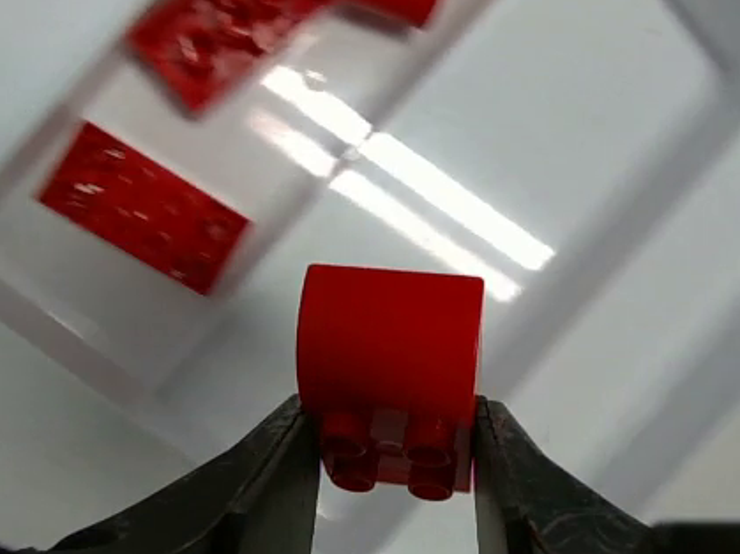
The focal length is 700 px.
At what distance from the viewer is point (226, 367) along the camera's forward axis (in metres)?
0.27

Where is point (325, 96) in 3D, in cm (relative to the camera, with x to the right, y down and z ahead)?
(-1.6, -6.8, 26.9)

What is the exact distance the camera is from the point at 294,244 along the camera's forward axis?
0.27 meters

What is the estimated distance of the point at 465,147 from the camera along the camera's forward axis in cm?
28.1

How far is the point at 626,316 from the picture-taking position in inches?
11.90

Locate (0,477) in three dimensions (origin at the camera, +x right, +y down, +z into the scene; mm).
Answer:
(-140, 76, 267)

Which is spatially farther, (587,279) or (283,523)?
(587,279)

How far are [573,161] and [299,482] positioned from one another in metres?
0.21

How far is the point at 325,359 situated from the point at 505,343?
0.607 ft

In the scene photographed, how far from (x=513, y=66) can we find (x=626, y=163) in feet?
0.21

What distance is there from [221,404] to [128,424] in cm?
3.7

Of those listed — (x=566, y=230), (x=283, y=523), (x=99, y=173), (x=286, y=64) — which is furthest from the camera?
(x=566, y=230)

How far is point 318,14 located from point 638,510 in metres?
0.23

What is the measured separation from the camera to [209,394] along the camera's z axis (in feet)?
0.90

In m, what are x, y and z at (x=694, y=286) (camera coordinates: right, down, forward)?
(0.148, 0.004, 0.307)

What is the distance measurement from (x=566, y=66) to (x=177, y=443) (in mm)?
218

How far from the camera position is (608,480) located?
0.992 ft

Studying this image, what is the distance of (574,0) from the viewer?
0.28 metres

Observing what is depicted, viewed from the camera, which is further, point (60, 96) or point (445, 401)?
point (60, 96)

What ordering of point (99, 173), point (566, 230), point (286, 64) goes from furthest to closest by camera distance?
1. point (566, 230)
2. point (286, 64)
3. point (99, 173)

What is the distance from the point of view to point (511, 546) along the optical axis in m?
0.08

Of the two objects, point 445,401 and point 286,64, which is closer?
point 445,401

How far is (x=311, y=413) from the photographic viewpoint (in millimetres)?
127
